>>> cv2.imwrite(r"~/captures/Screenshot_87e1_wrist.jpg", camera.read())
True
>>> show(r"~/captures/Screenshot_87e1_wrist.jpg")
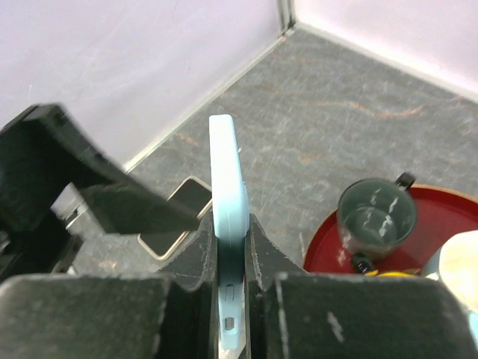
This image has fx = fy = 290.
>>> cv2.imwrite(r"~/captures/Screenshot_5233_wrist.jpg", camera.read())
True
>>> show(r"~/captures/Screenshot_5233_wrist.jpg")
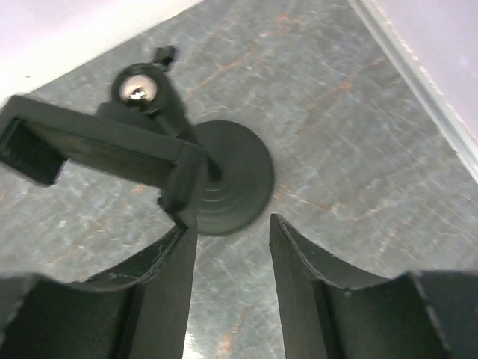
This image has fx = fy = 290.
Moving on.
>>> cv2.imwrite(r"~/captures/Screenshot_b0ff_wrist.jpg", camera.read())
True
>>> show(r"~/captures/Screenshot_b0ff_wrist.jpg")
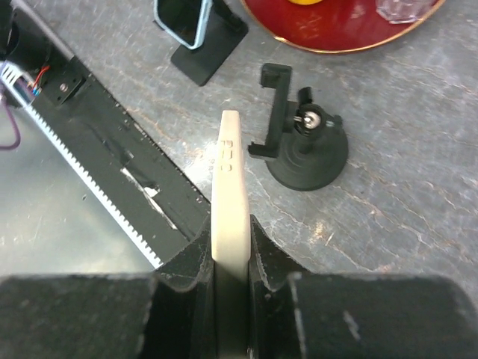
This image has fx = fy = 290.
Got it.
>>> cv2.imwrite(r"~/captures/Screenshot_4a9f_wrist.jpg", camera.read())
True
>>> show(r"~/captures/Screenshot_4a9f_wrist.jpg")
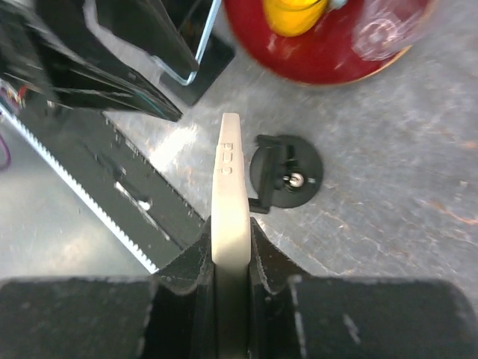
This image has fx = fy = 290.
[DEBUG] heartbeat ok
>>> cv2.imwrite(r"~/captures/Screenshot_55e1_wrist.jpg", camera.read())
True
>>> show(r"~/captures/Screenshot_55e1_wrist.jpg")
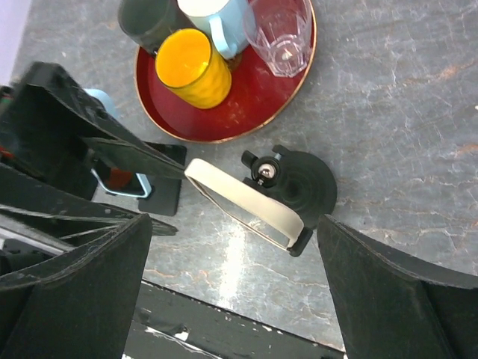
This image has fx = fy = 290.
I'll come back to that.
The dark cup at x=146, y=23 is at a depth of 0.47m.
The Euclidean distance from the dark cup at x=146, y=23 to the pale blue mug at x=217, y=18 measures 0.18m.
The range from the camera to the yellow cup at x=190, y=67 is 0.39m.
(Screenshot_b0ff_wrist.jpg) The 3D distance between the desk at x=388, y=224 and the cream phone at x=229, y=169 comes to 0.33m.
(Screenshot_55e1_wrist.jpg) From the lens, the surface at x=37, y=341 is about 0.07m away.
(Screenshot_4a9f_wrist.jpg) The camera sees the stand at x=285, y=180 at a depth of 0.28m.
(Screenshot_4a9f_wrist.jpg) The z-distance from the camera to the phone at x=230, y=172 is 0.12m.
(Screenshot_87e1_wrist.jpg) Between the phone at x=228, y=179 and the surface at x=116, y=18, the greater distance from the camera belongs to the surface at x=116, y=18.
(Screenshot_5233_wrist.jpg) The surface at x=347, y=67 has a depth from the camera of 0.30m.
